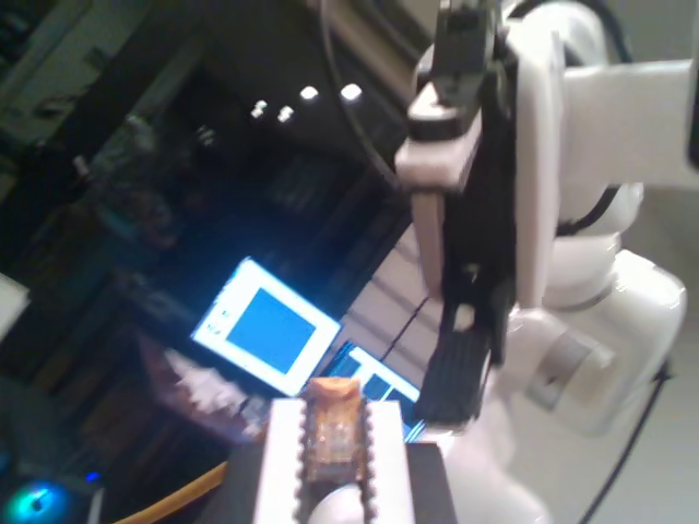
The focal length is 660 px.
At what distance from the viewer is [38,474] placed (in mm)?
1618

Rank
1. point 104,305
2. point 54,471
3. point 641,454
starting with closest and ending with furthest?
point 54,471
point 104,305
point 641,454

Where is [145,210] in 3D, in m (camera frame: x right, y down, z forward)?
(-0.842, -0.234, 2.749)

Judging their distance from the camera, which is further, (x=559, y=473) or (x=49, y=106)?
(x=49, y=106)

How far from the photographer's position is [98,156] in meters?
2.640

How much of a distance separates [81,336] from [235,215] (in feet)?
2.865

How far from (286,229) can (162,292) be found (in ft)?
2.380

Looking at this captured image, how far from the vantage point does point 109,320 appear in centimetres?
227.3

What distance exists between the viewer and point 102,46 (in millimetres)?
2764

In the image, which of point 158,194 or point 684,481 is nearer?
point 684,481

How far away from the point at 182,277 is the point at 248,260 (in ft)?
3.146

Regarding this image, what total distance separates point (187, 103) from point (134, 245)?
62.6cm

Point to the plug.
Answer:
(333,431)

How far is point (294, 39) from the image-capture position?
285.8cm

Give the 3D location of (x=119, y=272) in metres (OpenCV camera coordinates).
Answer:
(-0.820, 0.019, 2.374)

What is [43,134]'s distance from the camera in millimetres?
2725

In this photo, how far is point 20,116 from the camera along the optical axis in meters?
2.701

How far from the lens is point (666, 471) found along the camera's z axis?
8.189 feet
